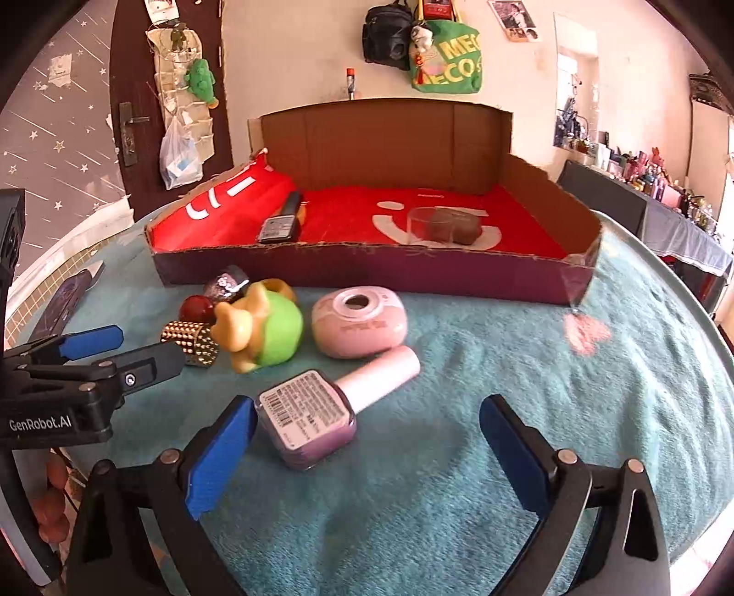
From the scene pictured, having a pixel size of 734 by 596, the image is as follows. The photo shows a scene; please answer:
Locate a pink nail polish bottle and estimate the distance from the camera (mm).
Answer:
(321,408), 101 mm

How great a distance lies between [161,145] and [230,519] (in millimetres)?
1247

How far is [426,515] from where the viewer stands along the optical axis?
85 mm

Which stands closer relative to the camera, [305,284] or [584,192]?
[305,284]

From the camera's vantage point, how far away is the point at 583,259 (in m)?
0.136

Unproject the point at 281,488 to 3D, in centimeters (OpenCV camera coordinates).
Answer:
(-3.5, 6.9, 9.4)

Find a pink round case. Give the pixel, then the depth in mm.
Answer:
(360, 321), 138 mm

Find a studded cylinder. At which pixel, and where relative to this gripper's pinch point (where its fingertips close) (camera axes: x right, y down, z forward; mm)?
(192, 341), offset (-98, -24, 4)

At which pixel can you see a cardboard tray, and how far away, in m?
(367, 270), 0.175 m

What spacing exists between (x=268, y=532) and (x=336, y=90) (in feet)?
4.937

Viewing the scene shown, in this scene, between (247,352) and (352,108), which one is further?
(352,108)

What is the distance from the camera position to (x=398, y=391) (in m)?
0.132

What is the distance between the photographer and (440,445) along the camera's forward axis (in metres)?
0.108

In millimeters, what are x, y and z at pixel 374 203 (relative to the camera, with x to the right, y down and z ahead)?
(8, -141, 326)

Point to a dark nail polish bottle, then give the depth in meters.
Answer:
(282, 220), 0.228 meters

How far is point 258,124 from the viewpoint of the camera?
32.2 centimetres

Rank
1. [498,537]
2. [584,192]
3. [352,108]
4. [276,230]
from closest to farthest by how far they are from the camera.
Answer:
[498,537], [276,230], [352,108], [584,192]

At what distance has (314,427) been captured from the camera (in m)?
0.095

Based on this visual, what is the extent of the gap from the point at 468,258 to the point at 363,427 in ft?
0.357

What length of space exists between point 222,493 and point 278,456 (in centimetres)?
3.1

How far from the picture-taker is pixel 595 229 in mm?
134

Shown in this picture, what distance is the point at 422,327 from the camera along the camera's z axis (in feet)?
0.539

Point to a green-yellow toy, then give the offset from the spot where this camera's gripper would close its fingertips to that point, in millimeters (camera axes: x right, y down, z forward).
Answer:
(264, 328), offset (-49, -32, -5)
